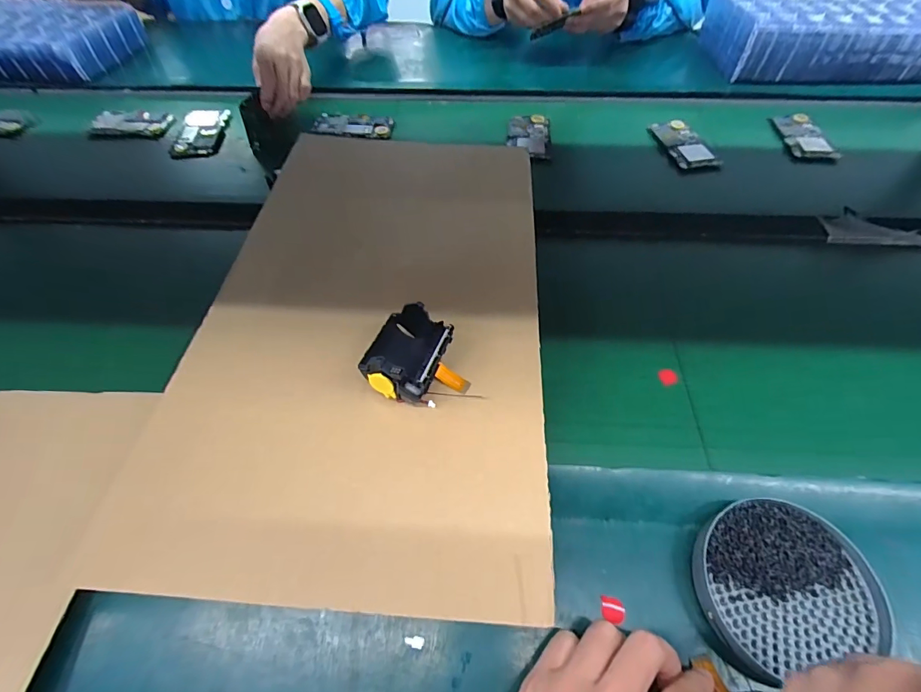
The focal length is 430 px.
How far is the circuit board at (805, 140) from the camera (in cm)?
65.3
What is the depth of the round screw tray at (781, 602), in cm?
30.1
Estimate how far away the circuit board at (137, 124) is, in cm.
66.1
